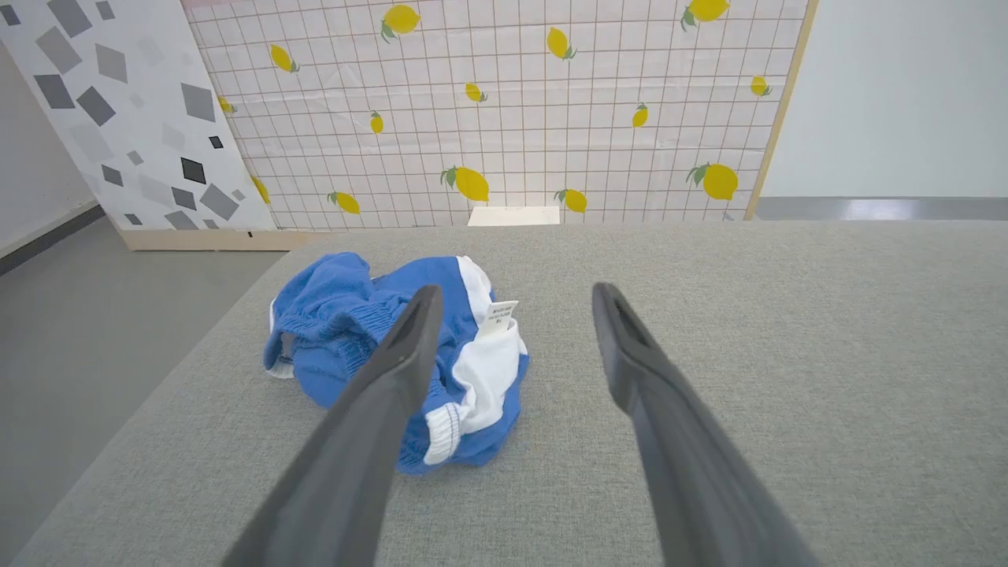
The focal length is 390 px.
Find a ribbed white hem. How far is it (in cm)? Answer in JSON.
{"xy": [441, 420], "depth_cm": 18.7}
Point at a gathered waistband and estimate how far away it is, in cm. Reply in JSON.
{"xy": [346, 318], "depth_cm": 22.5}
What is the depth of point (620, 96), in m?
0.810
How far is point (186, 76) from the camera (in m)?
0.854
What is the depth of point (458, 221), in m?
1.025
